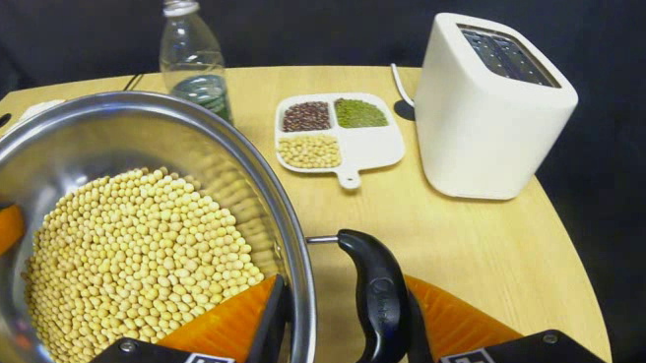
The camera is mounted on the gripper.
From where this photo was taken, how far away is point (x=321, y=27)?
A: 21 inches
B: 35 inches
C: 13 inches
D: 57 inches
A
Is it point (x=445, y=191) or point (x=294, y=244) that's closer to the camera?
A: point (x=445, y=191)
B: point (x=294, y=244)
B
Which one is farther, camera-wise: point (x=68, y=79) or point (x=509, y=177)?
A: point (x=509, y=177)
B: point (x=68, y=79)
B
Could you estimate how far point (x=537, y=273) is from the camera?
A: 52 inches
B: 10 inches
C: 17 inches
D: 30 inches
B
At what distance from the camera does point (x=384, y=69) appear?
A: 63 inches
B: 37 inches
C: 22 inches
C
